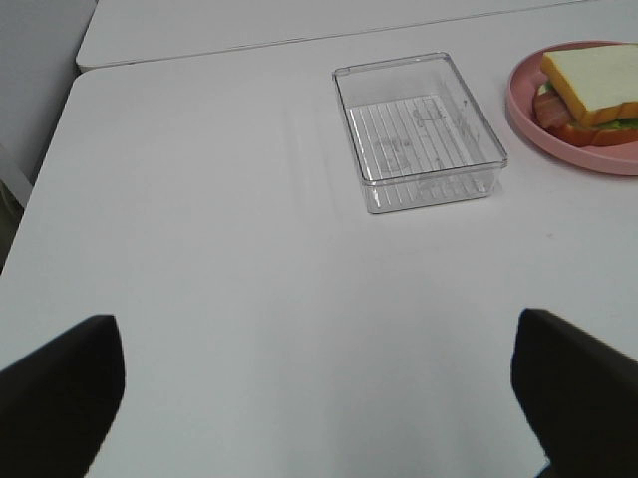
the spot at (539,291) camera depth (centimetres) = 40.5
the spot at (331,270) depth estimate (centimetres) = 43.5
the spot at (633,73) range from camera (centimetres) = 50.3
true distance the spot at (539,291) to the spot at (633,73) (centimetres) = 26.8
